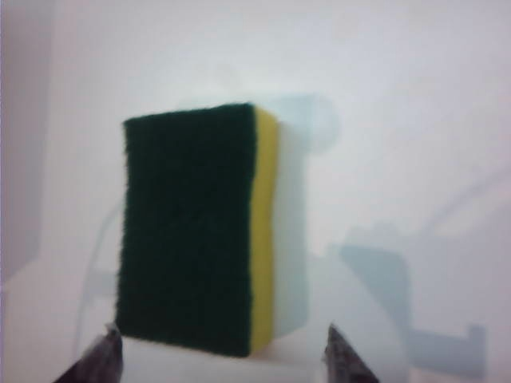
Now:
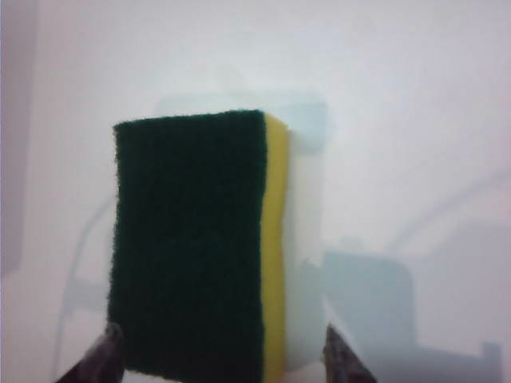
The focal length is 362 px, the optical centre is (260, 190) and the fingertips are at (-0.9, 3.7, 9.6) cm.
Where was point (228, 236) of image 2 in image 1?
[221, 217]
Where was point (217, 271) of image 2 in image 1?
[212, 249]
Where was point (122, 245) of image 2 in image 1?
[130, 228]
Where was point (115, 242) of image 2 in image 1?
[124, 225]
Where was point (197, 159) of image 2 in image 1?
[195, 149]
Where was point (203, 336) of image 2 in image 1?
[200, 307]
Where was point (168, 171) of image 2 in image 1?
[170, 160]
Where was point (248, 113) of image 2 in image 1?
[240, 106]
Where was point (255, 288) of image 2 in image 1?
[244, 261]
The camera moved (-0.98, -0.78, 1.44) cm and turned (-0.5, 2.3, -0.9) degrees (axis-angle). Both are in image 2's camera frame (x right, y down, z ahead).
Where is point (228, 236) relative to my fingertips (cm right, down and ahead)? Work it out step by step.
Match in image 1: (221, 217)
Lens distortion: small
Corrected for the turn = (221, 217) rotated by (0.5, -2.3, 0.9) degrees = (206, 213)
Shift in y = 213 - 236 = -23 px
Pixels from centre = 213 - 190 = 23 px
Depth = (focal length × move down - pixels from centre × move ahead) / shift = (362 × (-0.78) - 23 × 1.44) / (-23) = (-282.36 - 33.12) / (-23) = -315.48 / (-23) = 13.7 cm
Right of the camera = (x - centre x) × depth / focal length = (228 - 260) × 13.7 / 362 = -1.2 cm
Down from the camera = (y - centre y) × depth / focal length = (236 - 190) × 13.7 / 362 = 1.7 cm
From the fingertips = (right, down, depth) - fingertips = (-1.2, 1.7, 13.7) - (-0.9, 3.7, 9.6) = (-0.3, -2.0, 4.1) cm
Would closing now pinch that exact spot? no
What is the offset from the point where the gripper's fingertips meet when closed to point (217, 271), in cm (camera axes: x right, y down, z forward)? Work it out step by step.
Match in image 1: (212, 249)
Lens distortion: small
Corrected for the turn = (212, 249) rotated by (0.5, -2.3, 0.9) degrees = (196, 245)
Shift in y = 245 - 271 = -26 px
Pixels from centre = 245 - 190 = 55 px
Depth = (focal length × move down - pixels from centre × move ahead) / shift = (362 × (-0.78) - 55 × 1.44) / (-26) = (-282.36 - 79.2) / (-26) = -361.56 / (-26) = 13.9 cm
Right of the camera = (x - centre x) × depth / focal length = (217 - 260) × 13.9 / 362 = -1.7 cm
Down from the camera = (y - centre y) × depth / focal length = (271 - 190) × 13.9 / 362 = 3.1 cm
From the fingertips = (right, down, depth) - fingertips = (-1.7, 3.1, 13.9) - (-0.9, 3.7, 9.6) = (-0.8, -0.6, 4.3) cm
Would closing now pinch that exact spot? no
